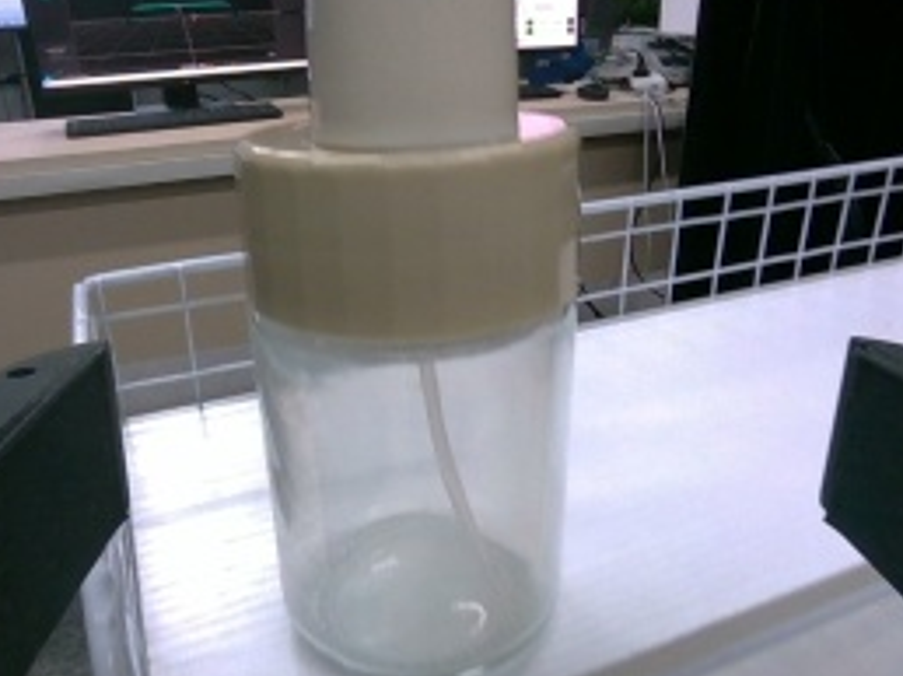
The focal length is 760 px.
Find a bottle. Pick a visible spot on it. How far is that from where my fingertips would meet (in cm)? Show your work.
Where the fingertips would meet: at (481, 355), depth ≈ 11.2 cm
Bottle: at (411, 194), depth ≈ 11.1 cm
Forward = object depth - fingertip depth = 11.1 - 11.2 = -0.1 cm
Right of the fingertips ≈ -1.0 cm
Down from the fingertips ≈ -2.3 cm
Total distance = √(forward² + right² + down²) = √((-0.1)² + (-1.0)² + (-2.3)²) = 2.5 cm
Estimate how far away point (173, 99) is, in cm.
166.3
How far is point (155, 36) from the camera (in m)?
1.59
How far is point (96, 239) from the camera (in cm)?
133.4
